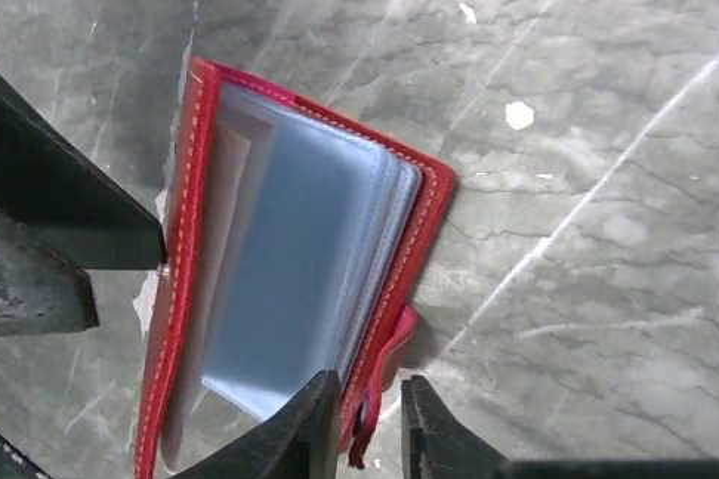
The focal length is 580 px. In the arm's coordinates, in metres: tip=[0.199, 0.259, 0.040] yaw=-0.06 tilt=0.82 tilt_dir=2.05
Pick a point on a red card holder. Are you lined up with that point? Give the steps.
Red card holder: pixel (392, 320)
Where the gripper would land if lowered straight down: (429, 354)
Offset right in the image ≈ -0.011 m
Offset up in the image ≈ 0.009 m
Image right, in the arm's axes = (cos(yaw), sin(yaw)) = (cos(-0.06), sin(-0.06)) = (0.998, -0.060)
Image up, in the arm's axes = (-sin(yaw), cos(yaw)) = (0.060, 0.998)
Move = offset right · image right + offset up · image up = -0.011 · (0.998, -0.060) + 0.009 · (0.060, 0.998) = (-0.010, 0.010) m
New position = tip + move = (0.199, 0.259) + (-0.010, 0.010) = (0.189, 0.269) m
Length of the move = √((-0.010)² + 0.010²) = 0.014 m
Lined up (within 0.02 m)? 0.014 < 0.02, so yes
